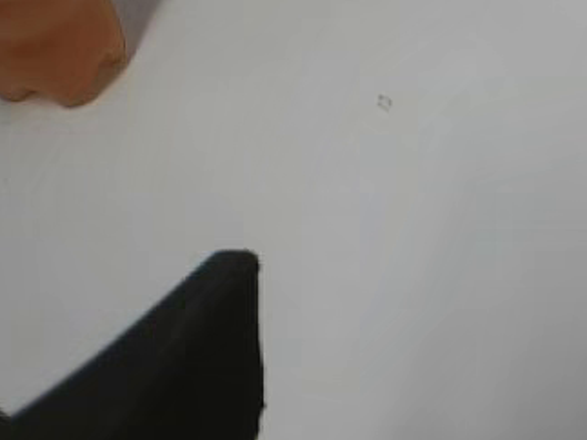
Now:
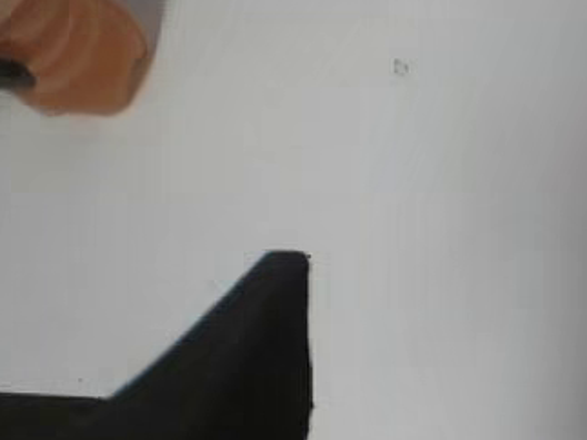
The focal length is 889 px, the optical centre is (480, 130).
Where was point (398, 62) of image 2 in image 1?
[383, 94]
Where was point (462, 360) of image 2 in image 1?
[419, 395]
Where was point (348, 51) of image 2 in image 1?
[332, 80]
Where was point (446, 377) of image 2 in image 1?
[398, 412]
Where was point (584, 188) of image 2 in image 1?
[569, 228]
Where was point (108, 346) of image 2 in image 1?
out of view
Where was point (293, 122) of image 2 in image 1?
[263, 135]
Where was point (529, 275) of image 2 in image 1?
[505, 309]
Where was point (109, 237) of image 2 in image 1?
[32, 223]
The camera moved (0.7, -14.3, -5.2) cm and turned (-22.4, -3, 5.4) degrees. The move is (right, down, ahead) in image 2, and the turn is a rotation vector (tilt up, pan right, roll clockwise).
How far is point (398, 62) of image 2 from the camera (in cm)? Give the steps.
Match in image 1: (383, 94)
Lens distortion: small
With the camera's turn undone = (383, 94) rotated by (22.4, 3, -5.4) degrees = (402, -269)
Parallax in y = -269 - 62 = -331 px
Pixels from centre = -269 - 130 = -399 px
Depth = (focal length × move down - pixels from centre × move ahead) / parallax = (889 × (-14.3) - (-399) × (-5.2)) / (-331) = (-12712.7 - 2074.8) / (-331) = -14787.5 / (-331) = 44.7 cm
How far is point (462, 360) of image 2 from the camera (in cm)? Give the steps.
Match in image 1: (419, 395)
Lens distortion: small
With the camera's turn undone = (419, 395) rotated by (22.4, 3, -5.4) degrees = (476, 42)
Parallax in y = 42 - 360 = -318 px
Pixels from centre = 42 - 130 = -88 px
Depth = (focal length × move down - pixels from centre × move ahead) / parallax = (889 × (-14.3) - (-88) × (-5.2)) / (-318) = (-12712.7 - 457.6) / (-318) = -13170.3 / (-318) = 41.4 cm
